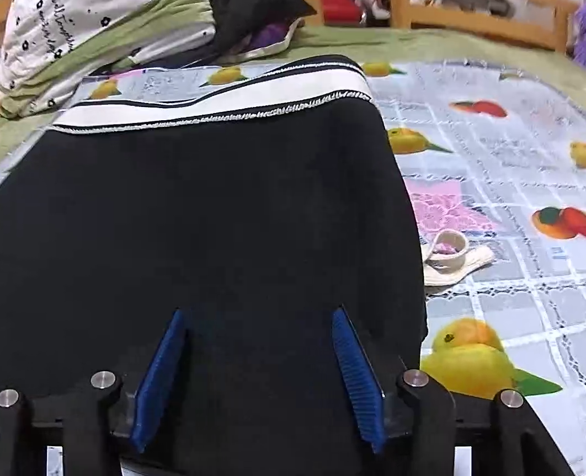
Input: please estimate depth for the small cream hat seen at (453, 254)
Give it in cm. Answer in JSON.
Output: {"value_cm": 18.5}
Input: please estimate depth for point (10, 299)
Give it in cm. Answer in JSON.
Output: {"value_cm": 13.4}
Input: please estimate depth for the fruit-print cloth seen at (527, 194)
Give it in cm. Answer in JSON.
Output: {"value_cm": 23.8}
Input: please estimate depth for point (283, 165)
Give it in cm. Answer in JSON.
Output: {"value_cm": 17.6}
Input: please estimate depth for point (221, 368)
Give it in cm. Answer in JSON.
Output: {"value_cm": 11.0}
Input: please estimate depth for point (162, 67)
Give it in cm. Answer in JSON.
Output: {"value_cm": 57.0}
